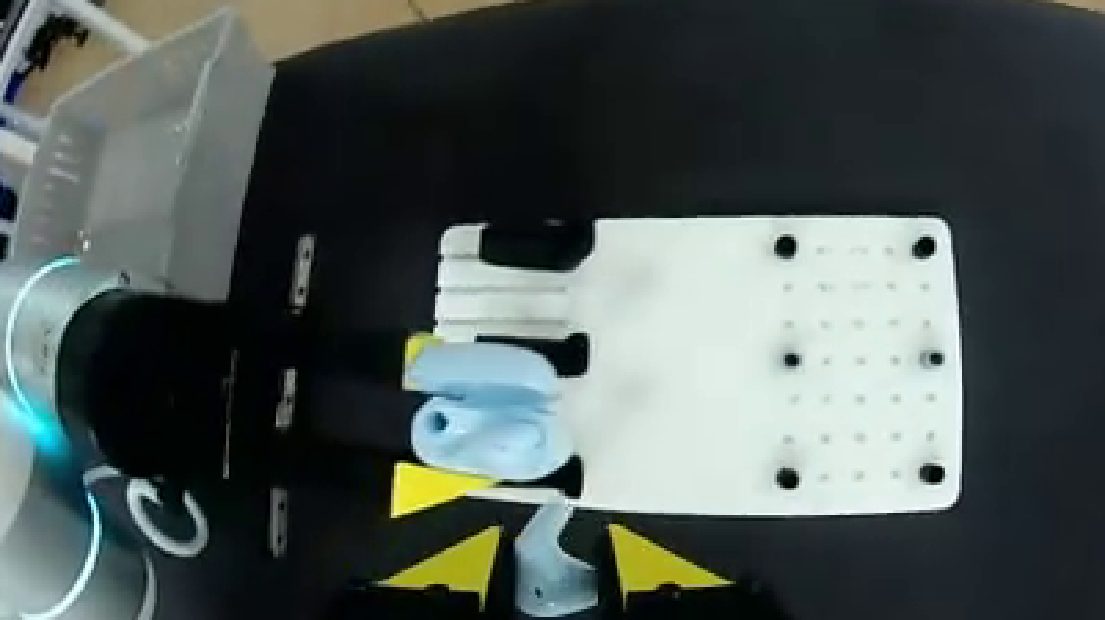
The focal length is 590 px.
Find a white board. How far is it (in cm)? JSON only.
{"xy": [693, 417], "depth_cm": 29.3}
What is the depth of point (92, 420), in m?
0.139
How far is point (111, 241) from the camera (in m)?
0.461
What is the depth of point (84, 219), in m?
0.478
